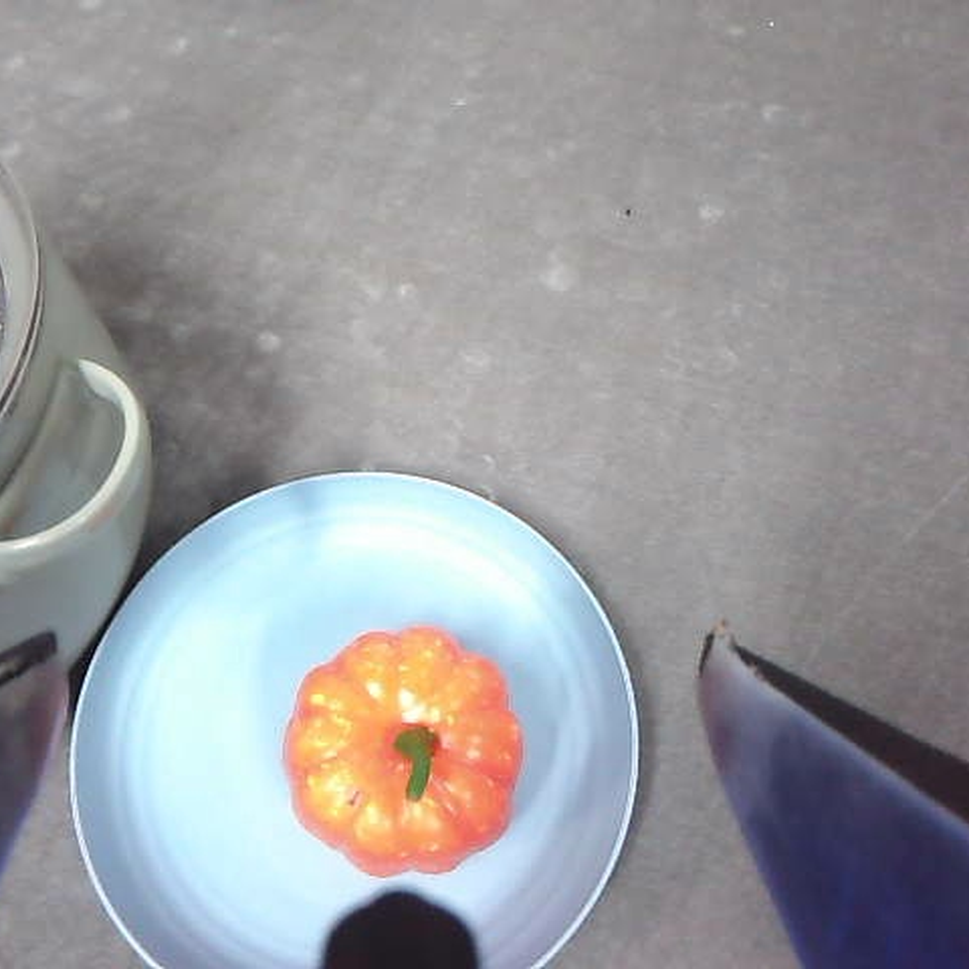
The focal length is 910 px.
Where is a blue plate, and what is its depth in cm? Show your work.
Position in the image: (210, 877)
Edge pixels: (354, 475), (354, 907)
Size in the image = 907 - 475 = 432 px
Real size ≈ 15.9 cm
Distance = focal length · real size / size in the image = 910 · 15.9 / 432 = 33.5 cm
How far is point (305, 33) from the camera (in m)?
0.552
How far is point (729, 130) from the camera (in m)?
0.488
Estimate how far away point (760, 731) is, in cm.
11.3
